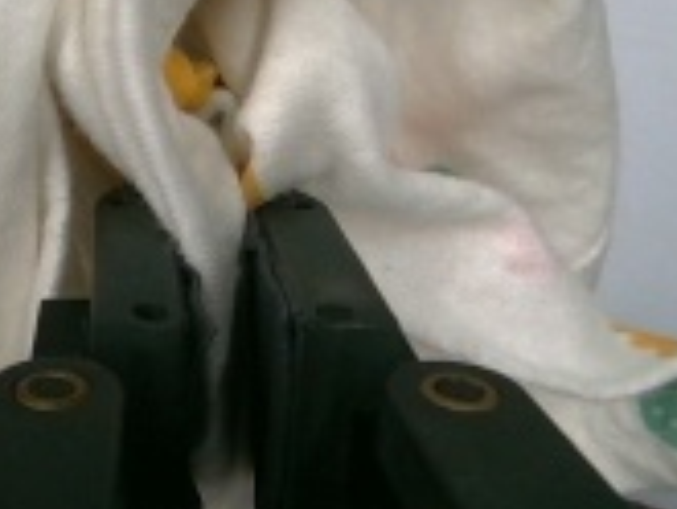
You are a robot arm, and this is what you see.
Comparing the surface at <658, 2> and the surface at <400, 449>, the smaller distance from the camera belongs to the surface at <400, 449>.
The surface at <465, 396> sits 79 mm from the camera.
Measured from the camera, the surface at <519, 478> is 68 mm away.
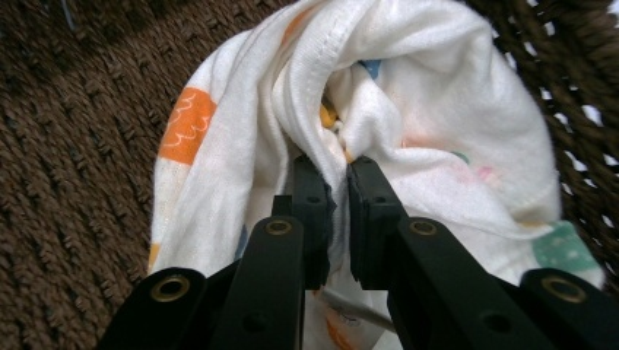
Comparing the surface at <47, 222> and the surface at <594, 158>, the smaller distance from the camera belongs to the surface at <594, 158>.
The surface at <552, 38> sits 86 mm from the camera.
Measured from the camera, the surface at <123, 206> is 132 mm away.
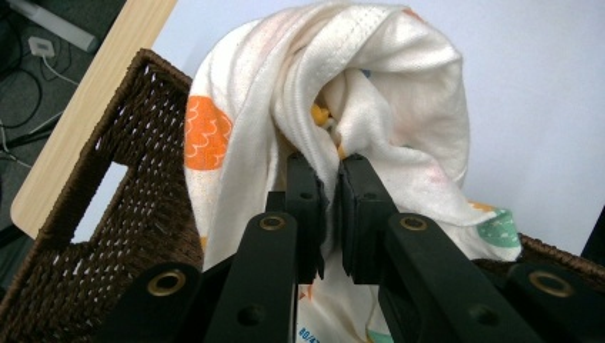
Comparing the surface at <511, 19> and the surface at <367, 17>, the smaller distance from the camera belongs to the surface at <367, 17>.
The surface at <281, 289> sits 55 mm from the camera.
Measured from the camera, the surface at <356, 159> is 109 mm away.
